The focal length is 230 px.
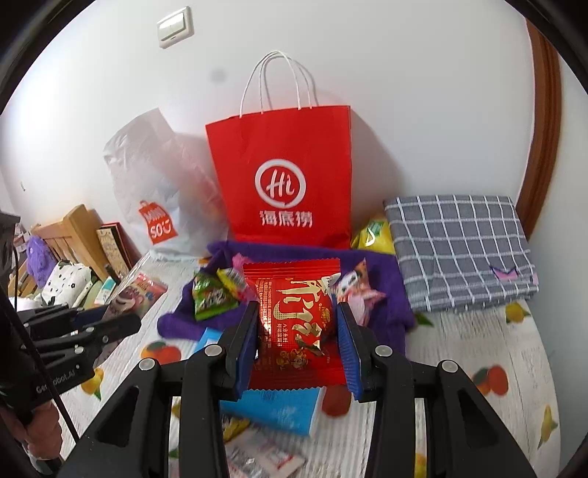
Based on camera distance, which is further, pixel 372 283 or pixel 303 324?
pixel 372 283

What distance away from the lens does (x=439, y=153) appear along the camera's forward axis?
14.07 inches

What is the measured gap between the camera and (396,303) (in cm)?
29.0

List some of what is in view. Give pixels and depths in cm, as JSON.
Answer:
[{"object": "red foil snack", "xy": [294, 313], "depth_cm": 10.6}]

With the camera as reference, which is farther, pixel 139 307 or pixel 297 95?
pixel 297 95

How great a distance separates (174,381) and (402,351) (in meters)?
0.25

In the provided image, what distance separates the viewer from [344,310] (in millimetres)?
106

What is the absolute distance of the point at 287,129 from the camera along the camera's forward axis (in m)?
0.29

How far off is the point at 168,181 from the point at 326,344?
379mm

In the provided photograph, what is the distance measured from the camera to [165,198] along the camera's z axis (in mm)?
354

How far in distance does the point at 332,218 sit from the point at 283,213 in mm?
83

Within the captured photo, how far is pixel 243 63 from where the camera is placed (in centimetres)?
30.7

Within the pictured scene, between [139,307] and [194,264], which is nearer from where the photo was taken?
[139,307]

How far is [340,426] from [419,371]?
0.673 feet

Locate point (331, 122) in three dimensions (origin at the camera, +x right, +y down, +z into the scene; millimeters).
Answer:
(46, -178, 278)

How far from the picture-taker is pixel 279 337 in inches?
3.92

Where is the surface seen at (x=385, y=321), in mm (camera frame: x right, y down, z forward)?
(123, 101, 292)

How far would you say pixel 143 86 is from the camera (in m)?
0.33
